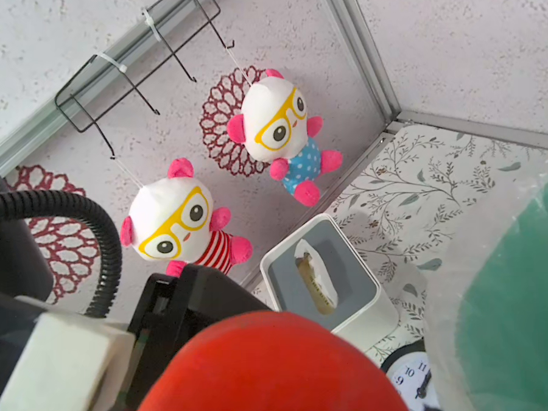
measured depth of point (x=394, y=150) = 27.4in
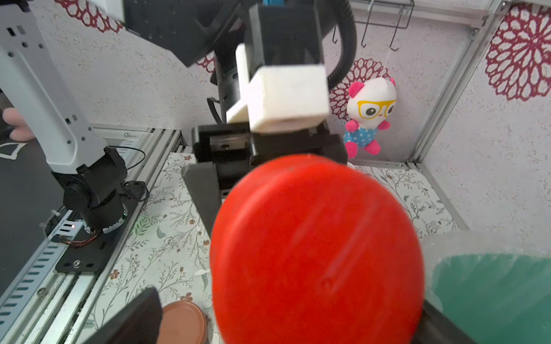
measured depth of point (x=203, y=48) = 8.1in
